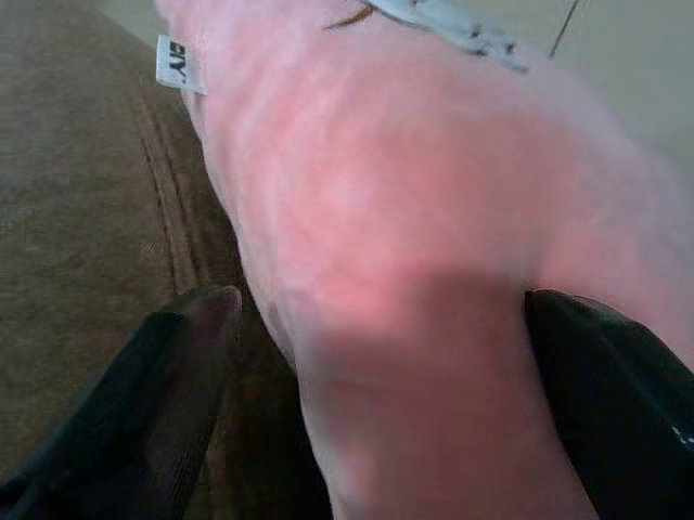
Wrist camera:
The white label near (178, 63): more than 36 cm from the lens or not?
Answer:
No.
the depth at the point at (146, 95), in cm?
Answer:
21.4 cm.
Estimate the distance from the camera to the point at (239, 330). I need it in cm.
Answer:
10.1 cm.
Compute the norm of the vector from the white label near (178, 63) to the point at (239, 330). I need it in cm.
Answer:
12.8 cm.
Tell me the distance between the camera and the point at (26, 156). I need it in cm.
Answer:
16.9 cm.
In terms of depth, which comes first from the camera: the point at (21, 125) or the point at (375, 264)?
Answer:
The point at (375, 264).
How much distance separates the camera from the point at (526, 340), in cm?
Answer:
9.7 cm.
